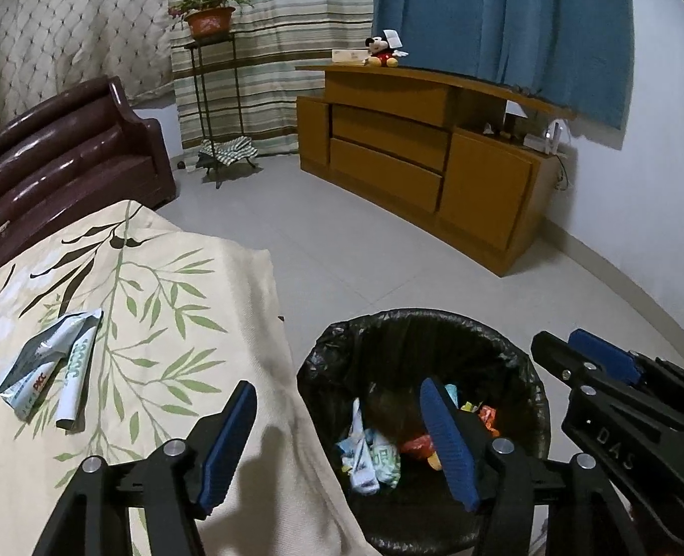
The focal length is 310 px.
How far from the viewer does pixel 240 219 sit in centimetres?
143.0

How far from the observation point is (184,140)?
188.5 centimetres

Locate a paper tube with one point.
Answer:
[51,367]

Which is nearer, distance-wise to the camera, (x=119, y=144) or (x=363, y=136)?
(x=363, y=136)

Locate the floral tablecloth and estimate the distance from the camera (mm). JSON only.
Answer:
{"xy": [142, 292], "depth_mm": 190}

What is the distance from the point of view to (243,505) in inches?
3.71

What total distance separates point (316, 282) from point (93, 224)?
2.682 ft

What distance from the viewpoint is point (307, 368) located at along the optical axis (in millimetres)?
282

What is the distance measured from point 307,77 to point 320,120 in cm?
57.0

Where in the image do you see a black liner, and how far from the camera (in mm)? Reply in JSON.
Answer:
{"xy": [433, 322], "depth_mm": 318}

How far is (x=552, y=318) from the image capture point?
37.35 inches

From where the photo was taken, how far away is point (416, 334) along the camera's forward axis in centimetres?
32.2

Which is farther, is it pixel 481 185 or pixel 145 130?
pixel 145 130

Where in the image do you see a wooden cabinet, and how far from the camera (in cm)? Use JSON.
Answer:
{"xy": [424, 161], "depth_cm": 114.2}

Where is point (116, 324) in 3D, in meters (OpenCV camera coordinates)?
(-0.153, 0.028, 0.167)

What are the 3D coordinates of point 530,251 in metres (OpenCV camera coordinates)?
(0.889, -0.146, 1.259)

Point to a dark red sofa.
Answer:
(47, 152)

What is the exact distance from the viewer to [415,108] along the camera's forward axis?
3.328 feet

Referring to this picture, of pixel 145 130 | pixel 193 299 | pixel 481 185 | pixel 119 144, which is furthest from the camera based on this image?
pixel 119 144

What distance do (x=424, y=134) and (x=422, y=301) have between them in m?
0.639

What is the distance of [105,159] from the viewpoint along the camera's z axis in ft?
4.666

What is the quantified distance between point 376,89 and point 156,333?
4.163ft

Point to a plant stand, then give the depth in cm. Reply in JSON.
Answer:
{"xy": [203, 96], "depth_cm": 152.5}
